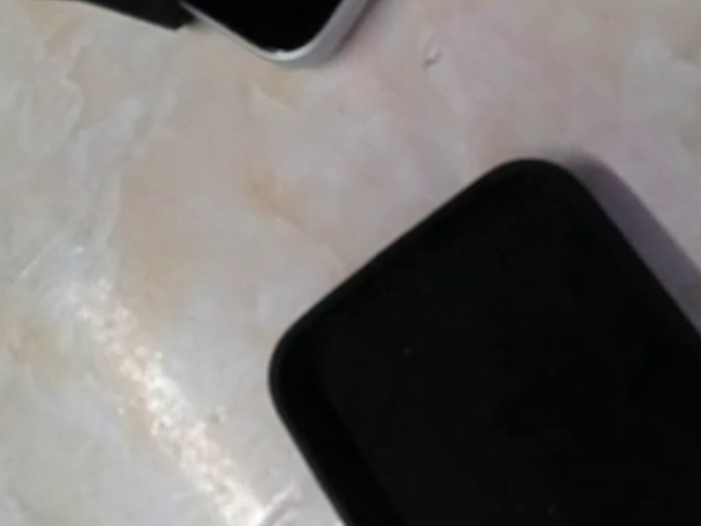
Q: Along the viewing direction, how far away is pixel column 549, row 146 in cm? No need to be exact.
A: about 18 centimetres
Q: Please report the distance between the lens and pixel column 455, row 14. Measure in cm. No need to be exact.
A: about 19 centimetres
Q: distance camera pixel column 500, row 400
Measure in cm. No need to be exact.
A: about 17 centimetres
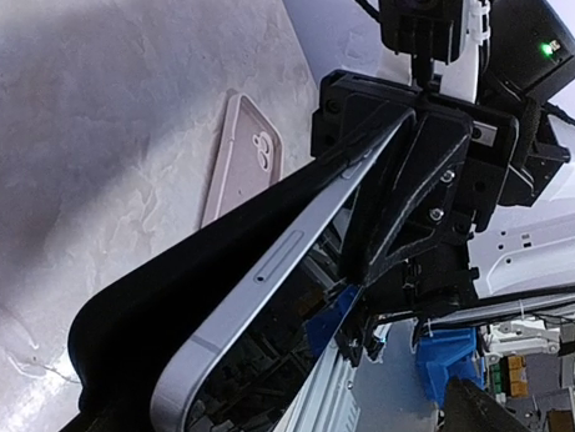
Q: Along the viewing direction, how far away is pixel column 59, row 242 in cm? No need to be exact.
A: about 19 centimetres
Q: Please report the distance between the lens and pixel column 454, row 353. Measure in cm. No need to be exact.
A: about 73 centimetres
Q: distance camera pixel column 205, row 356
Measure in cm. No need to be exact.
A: about 8 centimetres
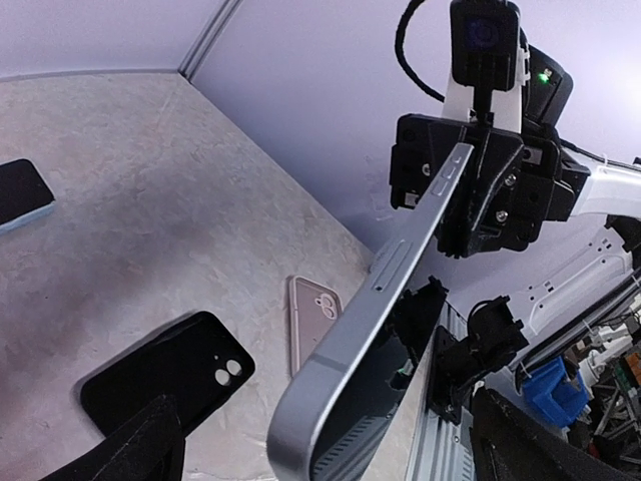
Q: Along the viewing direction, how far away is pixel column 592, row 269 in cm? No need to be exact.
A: about 40 centimetres
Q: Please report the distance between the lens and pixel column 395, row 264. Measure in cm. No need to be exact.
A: about 7 centimetres
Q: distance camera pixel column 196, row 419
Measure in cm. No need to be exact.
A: about 24 centimetres
